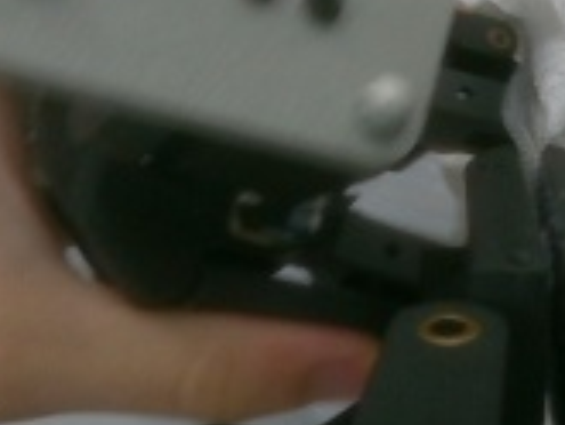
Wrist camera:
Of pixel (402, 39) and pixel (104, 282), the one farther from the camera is pixel (104, 282).
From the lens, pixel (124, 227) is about 9 cm away.
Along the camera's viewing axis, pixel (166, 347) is 10 cm out.
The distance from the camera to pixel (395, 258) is 14 cm.
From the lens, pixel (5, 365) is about 10 cm away.
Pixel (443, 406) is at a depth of 7 cm.
